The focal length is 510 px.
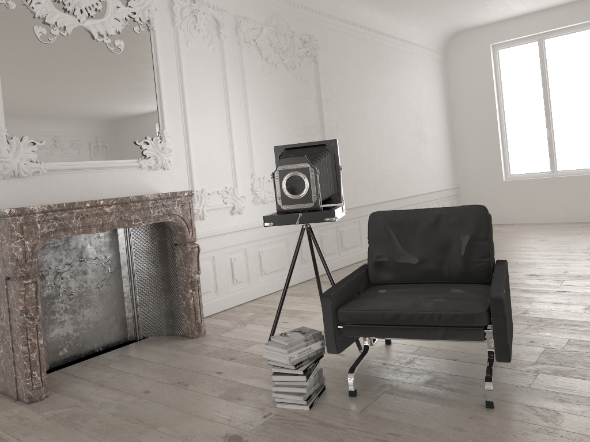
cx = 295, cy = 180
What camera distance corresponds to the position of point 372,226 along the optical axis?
11.7ft

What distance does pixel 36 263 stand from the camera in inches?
129

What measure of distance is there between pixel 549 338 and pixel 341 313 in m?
1.64

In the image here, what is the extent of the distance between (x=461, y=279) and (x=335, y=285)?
83 centimetres

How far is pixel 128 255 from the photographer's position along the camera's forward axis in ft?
14.4

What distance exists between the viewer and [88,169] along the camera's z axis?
4.10 metres

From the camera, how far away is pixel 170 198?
164 inches

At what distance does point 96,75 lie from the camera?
13.9 ft

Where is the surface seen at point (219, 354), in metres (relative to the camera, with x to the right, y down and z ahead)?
(-0.56, 1.30, 3.79)

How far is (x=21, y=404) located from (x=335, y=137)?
4.81m

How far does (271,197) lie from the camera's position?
577 centimetres

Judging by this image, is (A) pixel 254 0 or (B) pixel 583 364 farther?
(A) pixel 254 0

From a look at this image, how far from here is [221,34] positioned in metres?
5.35

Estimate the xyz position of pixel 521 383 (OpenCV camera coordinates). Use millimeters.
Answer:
(1248, 1123, 2812)

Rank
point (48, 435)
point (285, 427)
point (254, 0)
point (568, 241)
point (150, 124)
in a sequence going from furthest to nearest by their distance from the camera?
point (568, 241) > point (254, 0) > point (150, 124) > point (48, 435) > point (285, 427)

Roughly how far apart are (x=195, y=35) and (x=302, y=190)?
96.2 inches

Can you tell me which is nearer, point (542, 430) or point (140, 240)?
point (542, 430)

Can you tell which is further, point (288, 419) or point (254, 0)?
point (254, 0)

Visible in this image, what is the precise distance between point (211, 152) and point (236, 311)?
161 centimetres

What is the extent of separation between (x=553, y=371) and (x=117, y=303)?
3.32m

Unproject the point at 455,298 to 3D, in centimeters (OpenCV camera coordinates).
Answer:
(87, 64, 277)

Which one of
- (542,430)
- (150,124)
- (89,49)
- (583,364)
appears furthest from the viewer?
(150,124)

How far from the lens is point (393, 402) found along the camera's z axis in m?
2.74
